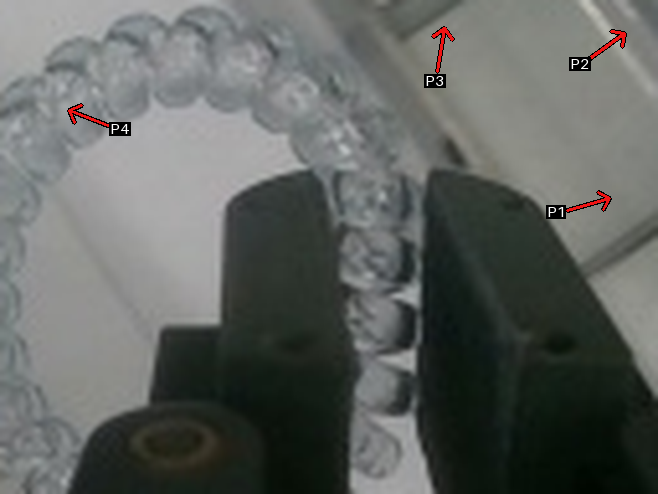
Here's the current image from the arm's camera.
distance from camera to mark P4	9.2 cm.
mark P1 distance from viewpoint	22.0 cm.
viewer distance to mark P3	22.4 cm.
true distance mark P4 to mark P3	14.3 cm.
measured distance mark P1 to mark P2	3.3 cm.
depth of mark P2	22.4 cm.
